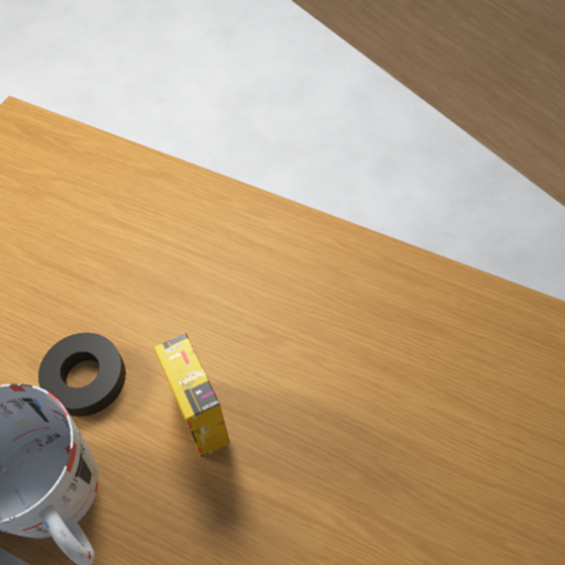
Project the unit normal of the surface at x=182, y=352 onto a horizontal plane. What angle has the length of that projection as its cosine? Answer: 90°
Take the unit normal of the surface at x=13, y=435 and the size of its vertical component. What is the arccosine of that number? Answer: 85°
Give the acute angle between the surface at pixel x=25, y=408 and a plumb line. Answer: 4°
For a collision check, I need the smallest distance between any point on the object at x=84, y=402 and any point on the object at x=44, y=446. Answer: 0.015 m
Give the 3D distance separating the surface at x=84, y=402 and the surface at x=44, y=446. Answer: 0.046 m
